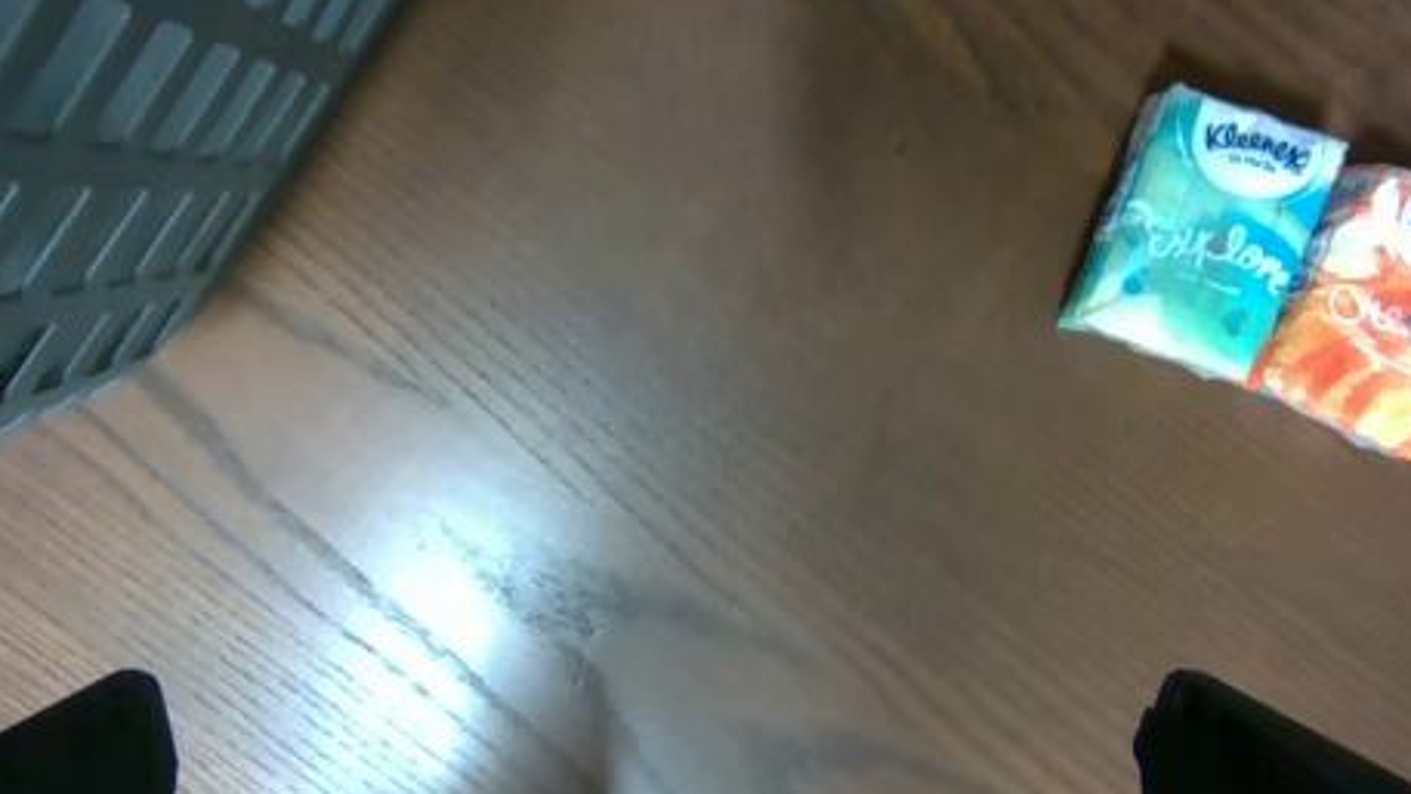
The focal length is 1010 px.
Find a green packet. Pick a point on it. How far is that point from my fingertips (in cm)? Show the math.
Where the fingertips would meet: pixel (636, 734), depth ~ 9.5 cm
Green packet: pixel (1227, 180), depth ~ 28.1 cm
Ahead = object depth - fingertip depth = 28.1 - 9.5 = 18.6 cm
Right of the fingertips ~ 16.5 cm
Down from the fingertips ~ -9.0 cm
Straight-line distance = sqrt(ahead**2 + right**2 + down**2) = sqrt(18.6**2 + 16.5**2 + (-9.0)**2) = 26.4 cm
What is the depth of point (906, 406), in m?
0.32
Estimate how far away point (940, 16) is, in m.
0.31
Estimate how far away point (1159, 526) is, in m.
0.32
